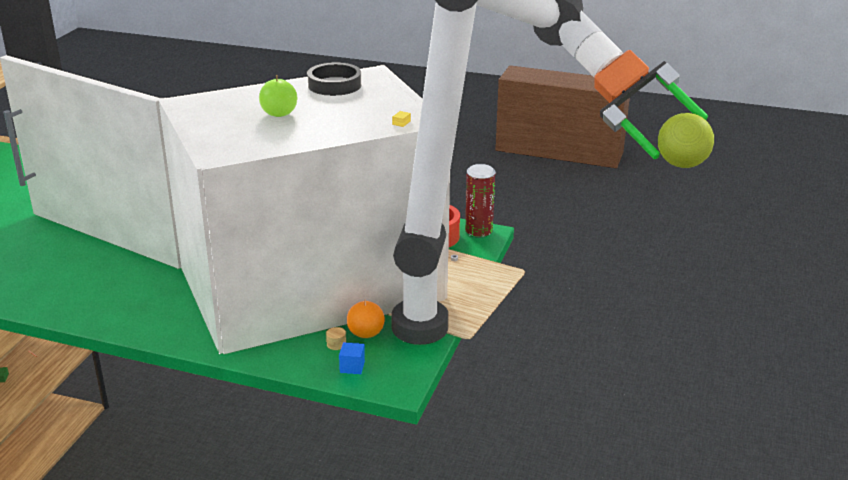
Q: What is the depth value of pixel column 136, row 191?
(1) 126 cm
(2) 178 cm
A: (2) 178 cm
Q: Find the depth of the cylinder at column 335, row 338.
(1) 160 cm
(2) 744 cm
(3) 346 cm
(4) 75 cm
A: (1) 160 cm
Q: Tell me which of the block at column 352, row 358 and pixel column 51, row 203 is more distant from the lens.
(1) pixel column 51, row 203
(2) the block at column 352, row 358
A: (1) pixel column 51, row 203
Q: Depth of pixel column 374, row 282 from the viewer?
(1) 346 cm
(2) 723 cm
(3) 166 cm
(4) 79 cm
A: (3) 166 cm
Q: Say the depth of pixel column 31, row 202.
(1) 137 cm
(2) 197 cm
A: (2) 197 cm
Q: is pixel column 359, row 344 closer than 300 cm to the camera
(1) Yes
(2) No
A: (1) Yes
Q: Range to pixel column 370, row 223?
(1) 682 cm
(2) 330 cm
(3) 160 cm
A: (3) 160 cm
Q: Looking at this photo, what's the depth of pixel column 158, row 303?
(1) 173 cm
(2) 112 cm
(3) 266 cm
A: (1) 173 cm
